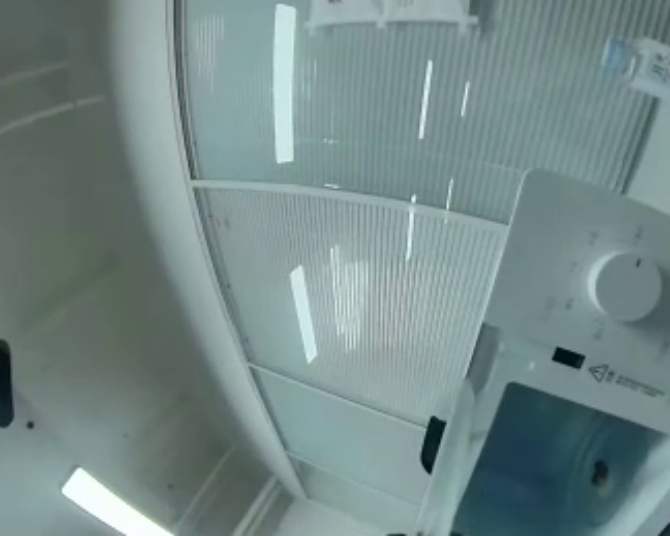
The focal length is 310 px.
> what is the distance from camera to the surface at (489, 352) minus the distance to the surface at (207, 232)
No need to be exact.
-1.4 m
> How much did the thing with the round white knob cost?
I can't tell its price from a photo.
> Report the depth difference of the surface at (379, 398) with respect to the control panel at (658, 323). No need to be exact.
1.4 m
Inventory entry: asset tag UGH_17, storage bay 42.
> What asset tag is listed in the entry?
The asset tag is UGH_17.
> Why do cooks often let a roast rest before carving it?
Resting helps the meat hold on to its juices when it is cut.
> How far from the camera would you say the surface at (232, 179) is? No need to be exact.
1.4 m
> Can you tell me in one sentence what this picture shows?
A tilted view shows a white appliance with a round dial and a bluish interior, next to ribbed translucent panels and a shiny surface reflecting bright lights.
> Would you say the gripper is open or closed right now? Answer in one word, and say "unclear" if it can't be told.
Unclear
